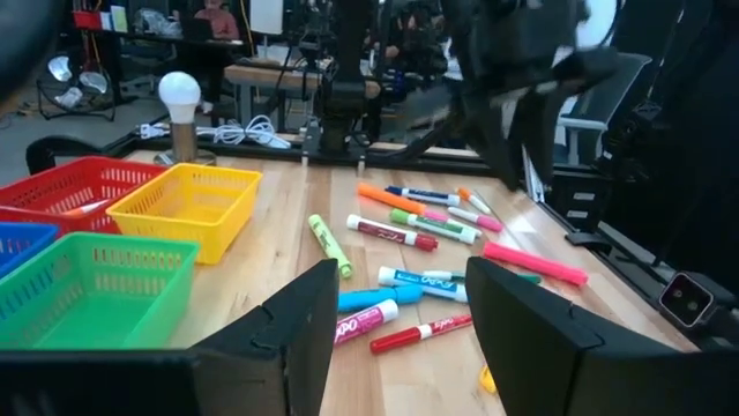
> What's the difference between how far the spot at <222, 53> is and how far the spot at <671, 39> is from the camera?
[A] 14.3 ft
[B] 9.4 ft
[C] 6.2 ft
[C]
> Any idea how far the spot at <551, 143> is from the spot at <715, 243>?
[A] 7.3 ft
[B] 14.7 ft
[A]
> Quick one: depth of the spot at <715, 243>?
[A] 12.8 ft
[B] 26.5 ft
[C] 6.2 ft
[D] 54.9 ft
[C]
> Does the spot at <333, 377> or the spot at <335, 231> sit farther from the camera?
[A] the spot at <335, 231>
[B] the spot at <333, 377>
[A]
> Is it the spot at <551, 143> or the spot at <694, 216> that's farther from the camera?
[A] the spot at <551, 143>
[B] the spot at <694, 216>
[B]
